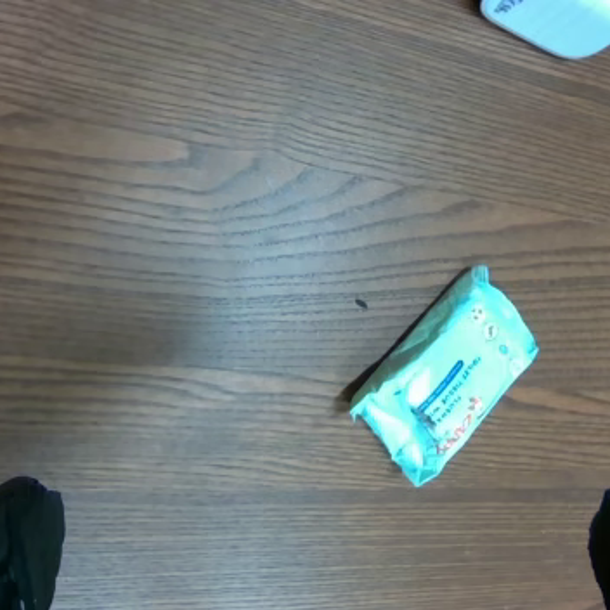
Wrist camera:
| the crinkly green-and-blue plastic packet @ <435, 387> observed depth | 0.34 metres |
| the crinkly green-and-blue plastic packet @ <435, 387> max extent | 0.12 metres |
| the crinkly green-and-blue plastic packet @ <435, 387>_width | 0.07 metres |
